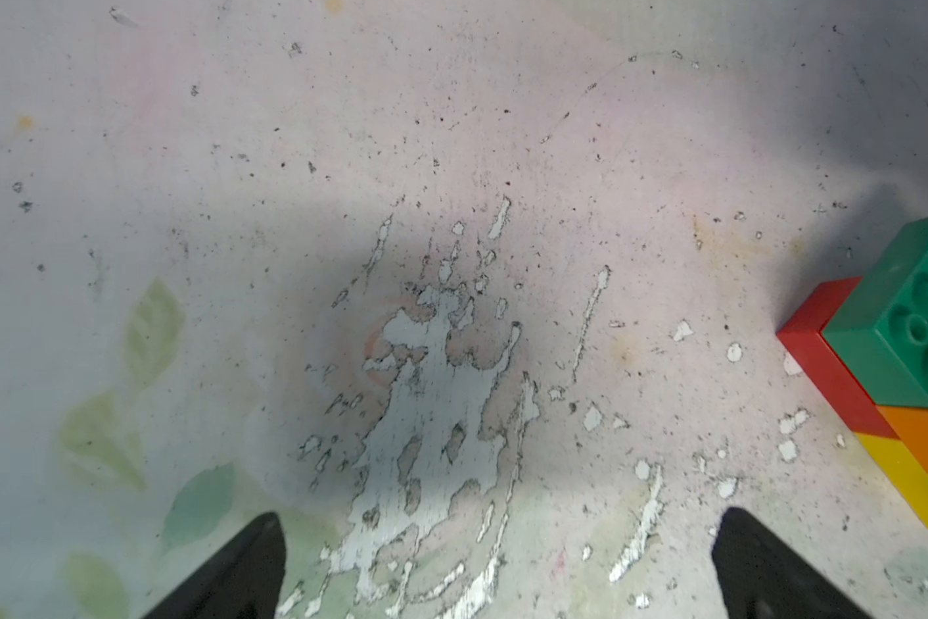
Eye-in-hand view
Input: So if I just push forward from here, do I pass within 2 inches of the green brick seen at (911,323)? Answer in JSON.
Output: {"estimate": false}
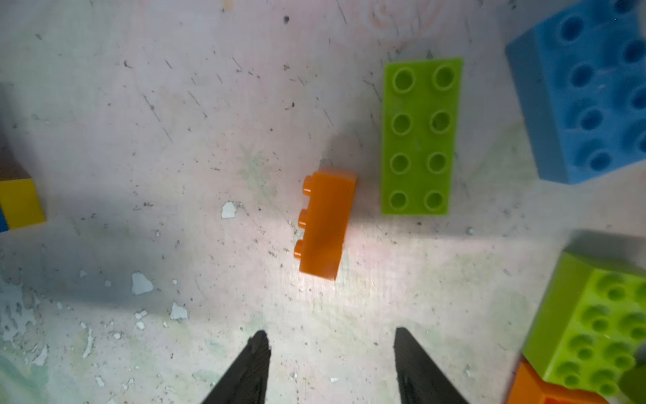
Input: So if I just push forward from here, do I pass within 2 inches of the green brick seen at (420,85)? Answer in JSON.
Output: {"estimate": false}
